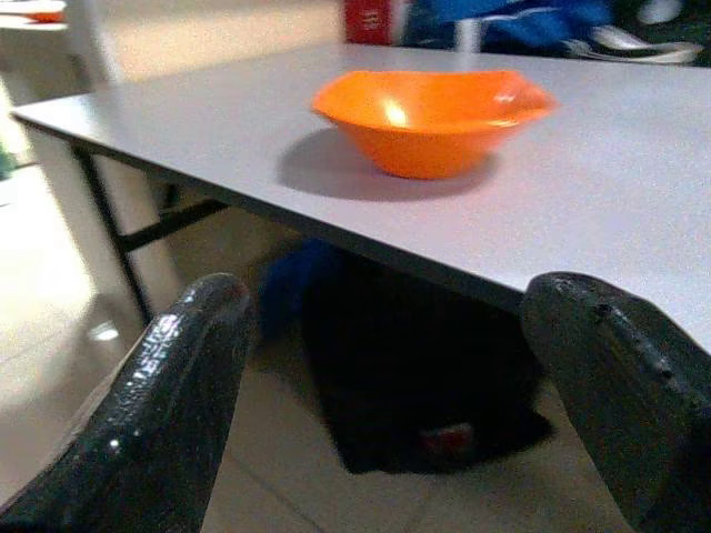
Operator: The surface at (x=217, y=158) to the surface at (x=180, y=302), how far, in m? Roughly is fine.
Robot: The distance is about 0.44 m.
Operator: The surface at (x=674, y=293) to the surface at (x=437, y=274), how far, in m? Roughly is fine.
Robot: The distance is about 0.14 m.
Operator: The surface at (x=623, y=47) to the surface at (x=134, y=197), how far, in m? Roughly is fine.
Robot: The distance is about 0.95 m.
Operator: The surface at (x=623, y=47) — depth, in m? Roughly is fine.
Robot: That's 0.82 m.
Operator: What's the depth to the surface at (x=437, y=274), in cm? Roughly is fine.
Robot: 31 cm, roughly.
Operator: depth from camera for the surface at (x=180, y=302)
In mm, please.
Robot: Somewhere near 81 mm.
